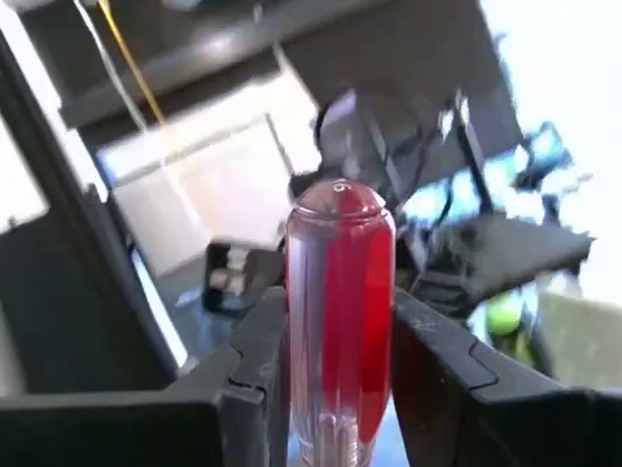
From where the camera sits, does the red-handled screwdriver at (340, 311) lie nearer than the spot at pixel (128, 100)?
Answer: yes
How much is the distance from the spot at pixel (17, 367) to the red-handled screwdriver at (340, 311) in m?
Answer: approx. 3.08m
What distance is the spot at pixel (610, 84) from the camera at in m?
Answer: approx. 3.21m
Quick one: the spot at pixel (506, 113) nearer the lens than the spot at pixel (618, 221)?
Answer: no
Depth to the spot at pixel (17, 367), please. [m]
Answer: approx. 2.47m
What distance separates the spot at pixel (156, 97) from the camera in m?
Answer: approx. 2.97m
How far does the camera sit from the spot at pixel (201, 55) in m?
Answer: approx. 2.96m
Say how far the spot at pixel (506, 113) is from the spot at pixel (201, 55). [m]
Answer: approx. 2.33m
